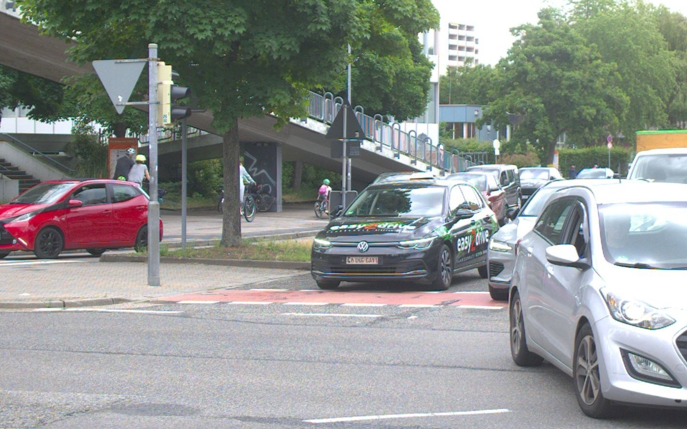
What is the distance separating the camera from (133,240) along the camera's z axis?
30.7 meters

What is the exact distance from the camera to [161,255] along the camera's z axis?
27647 millimetres

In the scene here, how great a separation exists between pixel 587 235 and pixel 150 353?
165 inches

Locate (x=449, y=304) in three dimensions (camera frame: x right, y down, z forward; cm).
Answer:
(123, 104, 1924)

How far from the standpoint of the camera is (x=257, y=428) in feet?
33.6

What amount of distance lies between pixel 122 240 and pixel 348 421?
20383 millimetres

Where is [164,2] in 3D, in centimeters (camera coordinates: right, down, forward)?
(-272, -322, 2534)

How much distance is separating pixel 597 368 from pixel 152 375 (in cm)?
379

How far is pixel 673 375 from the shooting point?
384 inches

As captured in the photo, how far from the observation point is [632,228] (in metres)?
11.9

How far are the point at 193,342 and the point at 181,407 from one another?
13.5 ft

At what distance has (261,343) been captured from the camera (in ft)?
49.7

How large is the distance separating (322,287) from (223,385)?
10621mm

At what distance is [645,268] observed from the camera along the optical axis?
12023 mm

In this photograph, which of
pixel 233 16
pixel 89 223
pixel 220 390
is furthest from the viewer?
pixel 89 223

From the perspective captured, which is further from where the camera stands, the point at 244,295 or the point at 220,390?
the point at 244,295

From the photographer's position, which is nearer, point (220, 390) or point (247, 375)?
point (220, 390)

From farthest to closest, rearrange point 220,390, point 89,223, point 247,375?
1. point 89,223
2. point 247,375
3. point 220,390

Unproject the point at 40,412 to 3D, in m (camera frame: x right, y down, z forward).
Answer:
(-1.97, 1.28, 10.81)

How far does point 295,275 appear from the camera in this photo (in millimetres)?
25439

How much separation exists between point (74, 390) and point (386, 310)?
23.2ft

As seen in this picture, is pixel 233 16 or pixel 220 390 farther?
pixel 233 16

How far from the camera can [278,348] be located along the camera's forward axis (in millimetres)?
14774
